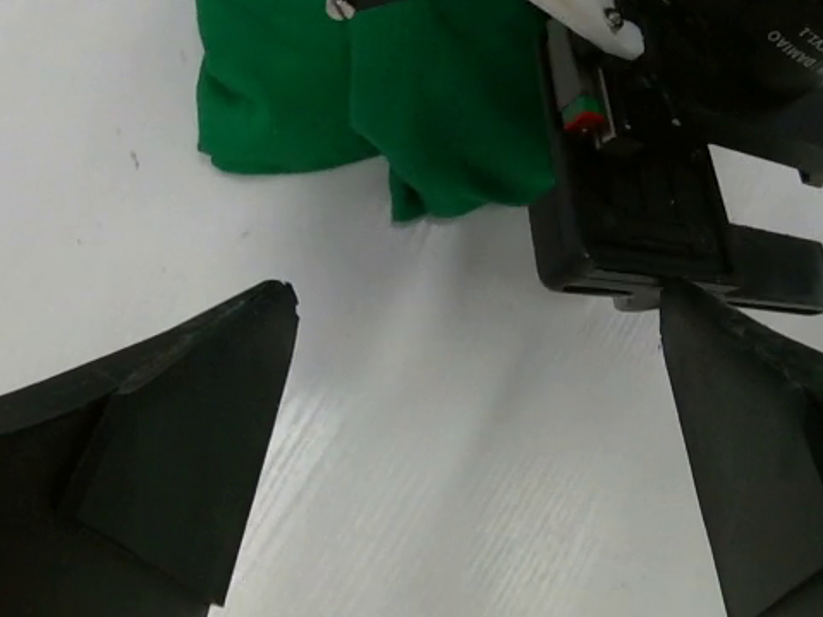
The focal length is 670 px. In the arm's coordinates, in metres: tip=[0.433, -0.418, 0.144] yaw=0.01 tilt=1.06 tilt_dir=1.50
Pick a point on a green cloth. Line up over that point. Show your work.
Green cloth: at (426, 83)
Spot straight below the gripper: (441, 303)
Error right in the picture ≈ -0.008 m
Error up in the picture ≈ 0.075 m
Picture right, in the arm's axes = (cos(yaw), sin(yaw)) = (cos(0.01), sin(0.01)) = (1.000, 0.010)
Picture up, in the arm's axes = (-sin(yaw), cos(yaw)) = (-0.010, 1.000)
Move = error right * picture right + error up * picture up = -0.008 * (1.000, 0.010) + 0.075 * (-0.010, 1.000) = (-0.009, 0.075) m
New position = tip + move = (0.433, -0.418) + (-0.009, 0.075) = (0.424, -0.343) m
Length of the move = sqrt((-0.009)^2 + 0.075^2) = 0.076 m
Lined up before moving (within 0.02 m)? 0.076 >= 0.02, so no
